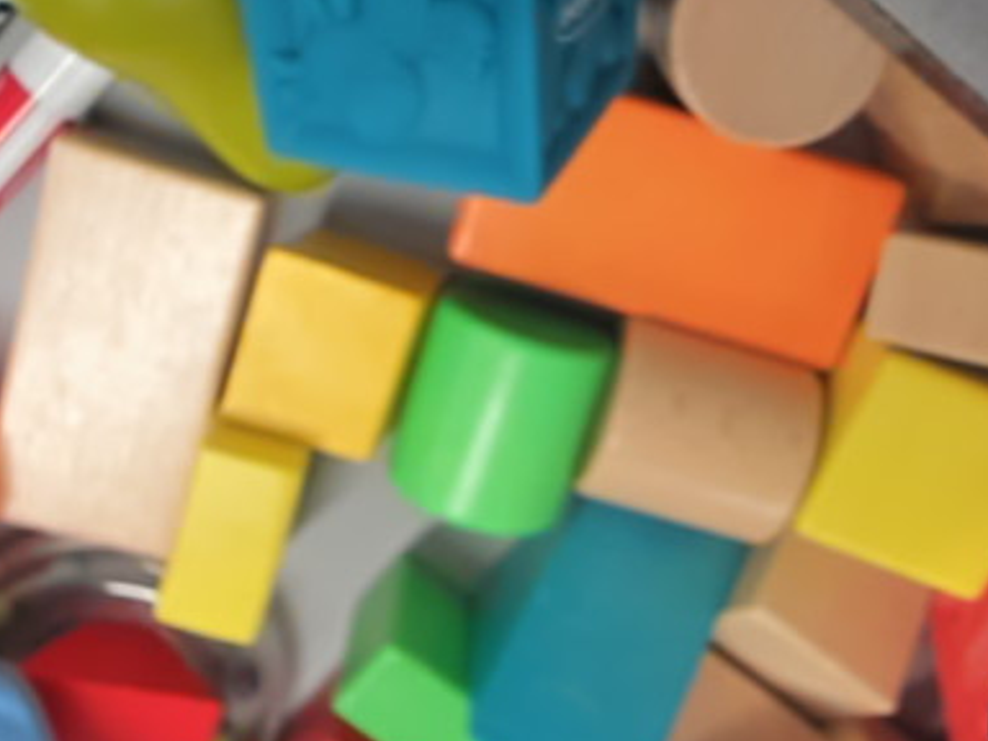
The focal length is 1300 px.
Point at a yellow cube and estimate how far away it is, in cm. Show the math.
Location: (340, 304)
Edges: (294, 438), (360, 243)
Span in the image = √((360 - 294)² + (438 - 243)²) = 206 px
Real span ≈ 4.6 cm
Depth = focal length × real span / span in the image = 1300 × 4.6 / 206 = 29.0 cm
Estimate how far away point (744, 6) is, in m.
0.24
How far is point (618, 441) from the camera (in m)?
0.28
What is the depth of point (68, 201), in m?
0.28
